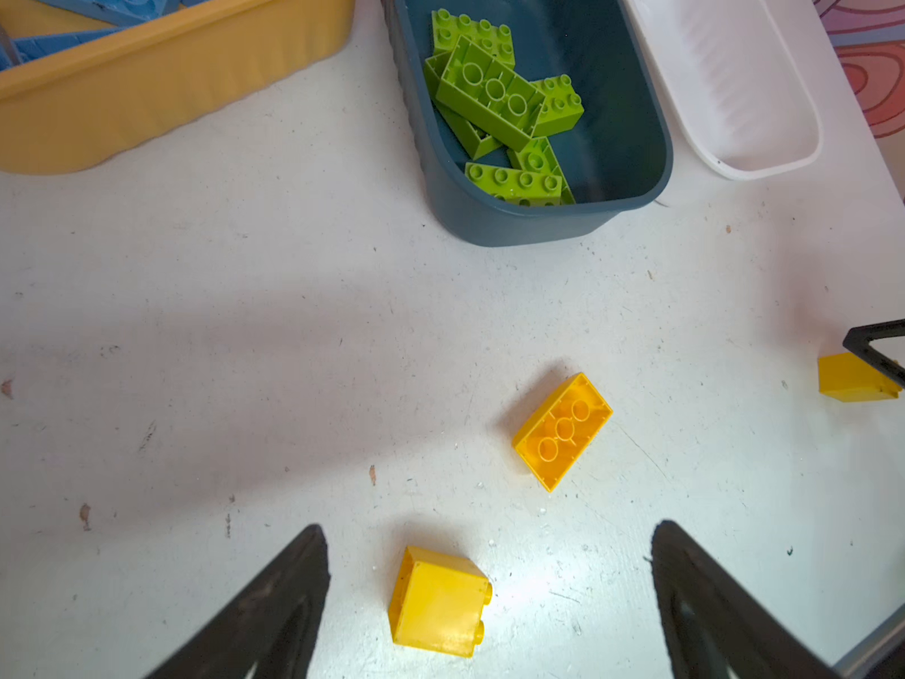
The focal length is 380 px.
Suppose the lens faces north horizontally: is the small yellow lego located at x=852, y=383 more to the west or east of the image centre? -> east
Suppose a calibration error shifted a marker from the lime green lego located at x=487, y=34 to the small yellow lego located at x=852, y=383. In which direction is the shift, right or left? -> right
